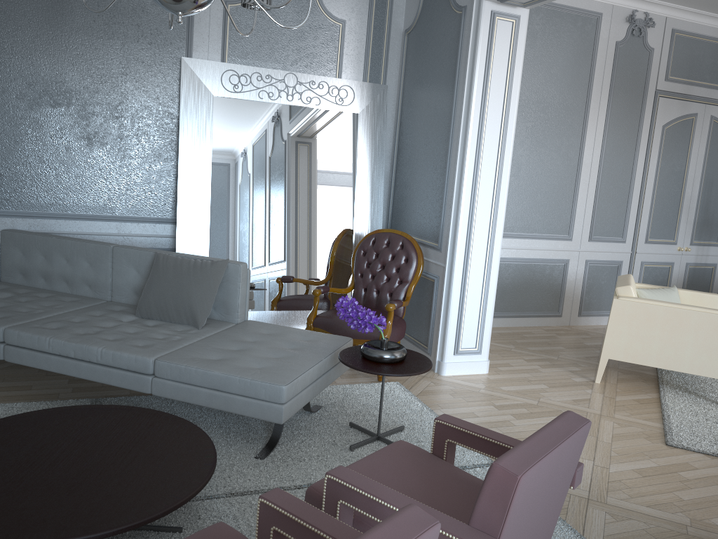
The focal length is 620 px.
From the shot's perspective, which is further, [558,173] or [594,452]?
[558,173]

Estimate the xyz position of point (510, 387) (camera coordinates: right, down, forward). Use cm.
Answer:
(89, 76, 368)

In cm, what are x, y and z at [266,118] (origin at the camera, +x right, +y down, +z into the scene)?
(-61, -92, 408)

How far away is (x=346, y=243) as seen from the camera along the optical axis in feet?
14.2

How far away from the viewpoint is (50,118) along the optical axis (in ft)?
12.1

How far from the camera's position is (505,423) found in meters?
3.13

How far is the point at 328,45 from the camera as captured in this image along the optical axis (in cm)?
422

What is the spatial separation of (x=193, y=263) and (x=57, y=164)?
1.29 m

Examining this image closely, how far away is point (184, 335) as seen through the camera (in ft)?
9.51

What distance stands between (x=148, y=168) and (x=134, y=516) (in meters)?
2.69

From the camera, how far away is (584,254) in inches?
210

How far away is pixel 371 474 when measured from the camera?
1.75 m

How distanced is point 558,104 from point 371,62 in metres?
1.65

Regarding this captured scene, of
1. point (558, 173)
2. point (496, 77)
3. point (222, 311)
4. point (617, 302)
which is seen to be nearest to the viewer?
point (222, 311)

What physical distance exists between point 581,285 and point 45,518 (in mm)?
4667

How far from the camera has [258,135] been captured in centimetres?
406

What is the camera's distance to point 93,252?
3441 millimetres

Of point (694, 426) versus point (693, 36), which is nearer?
point (694, 426)

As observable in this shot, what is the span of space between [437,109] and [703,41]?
3077 millimetres

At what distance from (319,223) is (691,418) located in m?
2.51

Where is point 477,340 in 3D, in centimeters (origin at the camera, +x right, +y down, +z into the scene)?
(73, 51, 384)

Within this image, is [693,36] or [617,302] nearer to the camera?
[617,302]

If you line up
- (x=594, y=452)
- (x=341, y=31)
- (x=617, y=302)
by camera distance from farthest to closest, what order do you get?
(x=341, y=31) > (x=617, y=302) > (x=594, y=452)
